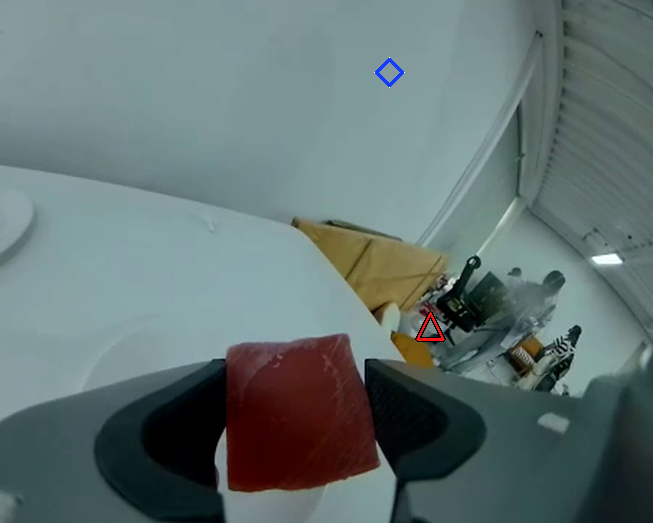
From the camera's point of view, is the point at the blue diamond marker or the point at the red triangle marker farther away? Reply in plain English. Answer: Of the point at the red triangle marker and the point at the blue diamond marker, the one farther from the camera is the point at the red triangle marker.
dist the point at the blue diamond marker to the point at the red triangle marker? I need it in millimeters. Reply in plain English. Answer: The estimated distance from the point at the red triangle marker to the point at the blue diamond marker is 1992 millimetres.
